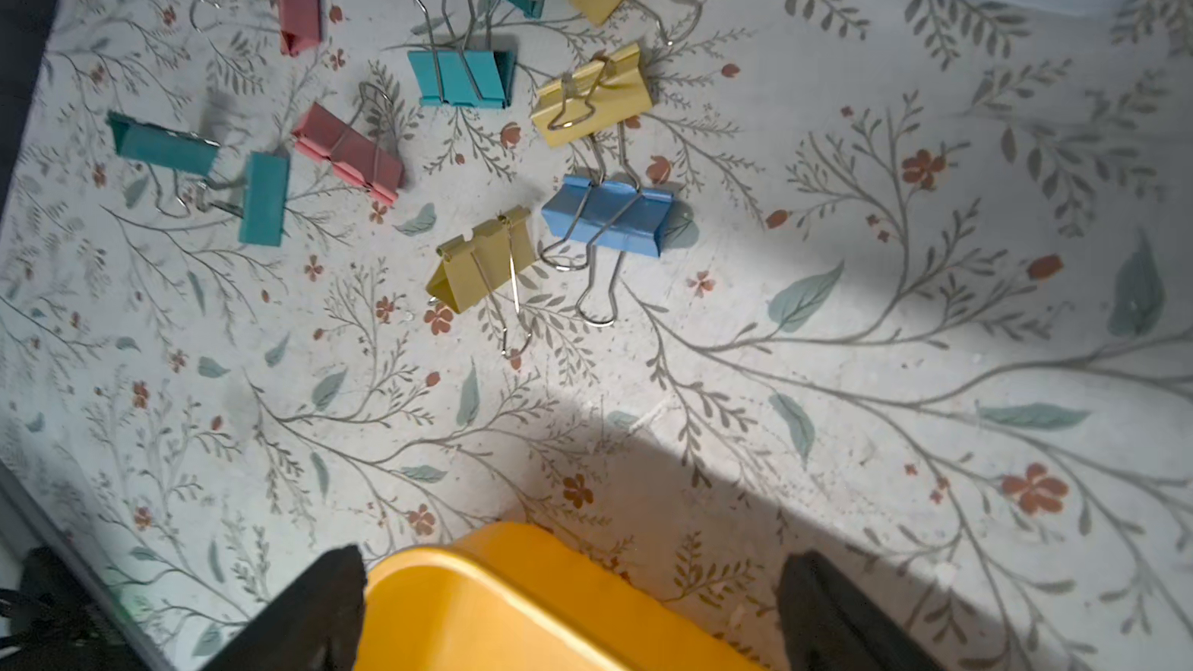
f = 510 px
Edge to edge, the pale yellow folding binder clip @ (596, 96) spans 0.029 m.
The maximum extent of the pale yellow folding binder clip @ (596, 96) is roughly 0.054 m.
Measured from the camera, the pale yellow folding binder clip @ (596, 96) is 0.221 m away.
